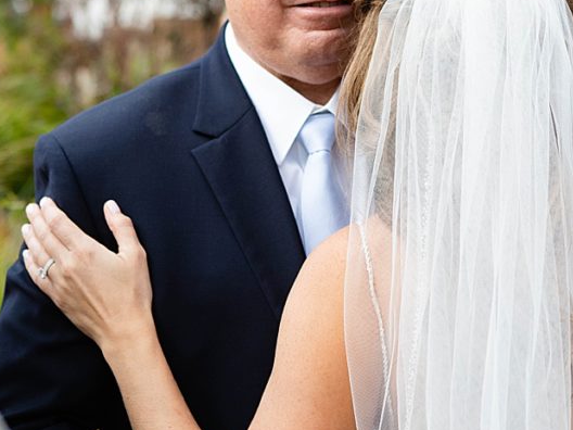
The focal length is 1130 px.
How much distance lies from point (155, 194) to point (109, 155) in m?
0.15

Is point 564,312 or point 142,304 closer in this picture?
point 564,312

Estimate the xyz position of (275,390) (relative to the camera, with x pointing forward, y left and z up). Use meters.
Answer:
(2.24, 0.02, -0.34)

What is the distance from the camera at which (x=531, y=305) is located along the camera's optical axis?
2.18 meters

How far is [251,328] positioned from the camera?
2693 millimetres

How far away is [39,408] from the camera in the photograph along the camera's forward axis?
105 inches

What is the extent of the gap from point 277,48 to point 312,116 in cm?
20

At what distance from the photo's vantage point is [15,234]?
616 cm

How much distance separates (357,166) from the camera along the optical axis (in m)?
2.36

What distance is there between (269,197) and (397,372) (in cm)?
71

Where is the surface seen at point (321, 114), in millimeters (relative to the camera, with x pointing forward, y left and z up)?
(2926, -92, 262)

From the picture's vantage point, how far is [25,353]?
8.74 feet

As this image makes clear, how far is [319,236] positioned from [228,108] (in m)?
0.41

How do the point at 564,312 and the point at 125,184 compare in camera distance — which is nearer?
the point at 564,312

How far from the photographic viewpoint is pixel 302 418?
2.22 meters

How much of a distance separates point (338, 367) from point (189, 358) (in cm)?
58

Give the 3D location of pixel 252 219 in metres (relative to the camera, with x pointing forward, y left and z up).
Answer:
(2.76, 0.08, -0.01)

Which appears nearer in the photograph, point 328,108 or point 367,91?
point 367,91

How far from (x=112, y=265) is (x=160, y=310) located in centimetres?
16

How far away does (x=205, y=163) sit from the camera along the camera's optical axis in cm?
281

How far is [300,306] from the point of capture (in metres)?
2.24
